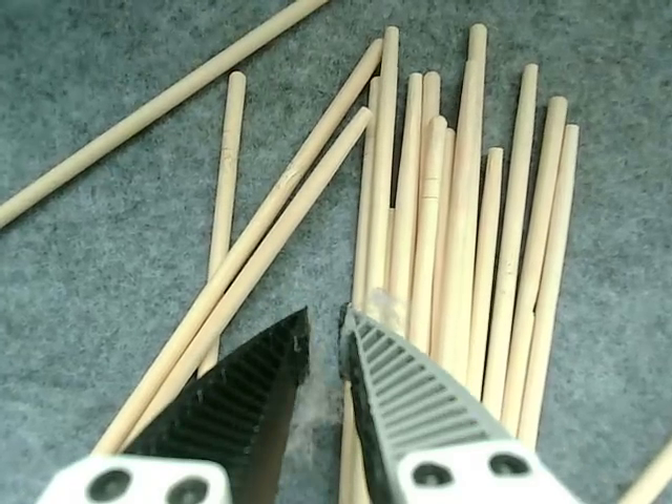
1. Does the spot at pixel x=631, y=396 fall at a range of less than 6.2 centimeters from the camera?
No.
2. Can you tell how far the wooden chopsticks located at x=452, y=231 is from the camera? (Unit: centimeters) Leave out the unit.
14.0
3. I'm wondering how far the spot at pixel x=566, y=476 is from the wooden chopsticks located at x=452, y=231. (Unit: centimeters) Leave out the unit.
8.1
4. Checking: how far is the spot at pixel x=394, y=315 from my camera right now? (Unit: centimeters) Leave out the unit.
13.7
